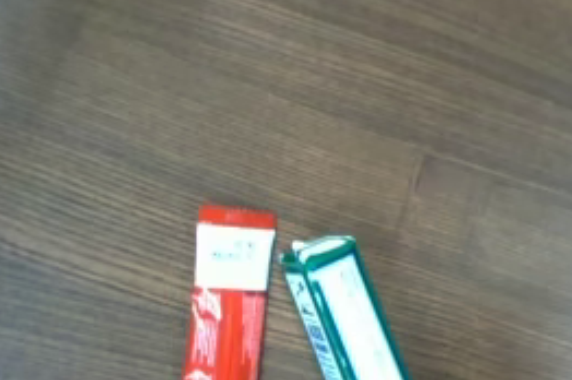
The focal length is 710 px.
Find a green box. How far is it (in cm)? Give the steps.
Location: (326, 274)
Edges: (325, 375), (396, 347)
Apparent size = sqrt((396 - 325)^2 + (375 - 347)^2) = 76 px
True size: about 3.1 cm
Depth = focal length * true size / apparent size = 710 * 3.1 / 76 = 29.0 cm
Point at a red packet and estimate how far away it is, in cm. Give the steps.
Location: (230, 267)
Edges: (188, 346), (260, 354)
Apparent size = sqrt((260 - 188)^2 + (354 - 346)^2) = 72 px
True size: about 2.9 cm
Depth = focal length * true size / apparent size = 710 * 2.9 / 72 = 28.6 cm
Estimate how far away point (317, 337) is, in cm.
28.4
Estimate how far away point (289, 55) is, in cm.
32.3
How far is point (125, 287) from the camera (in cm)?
28.4
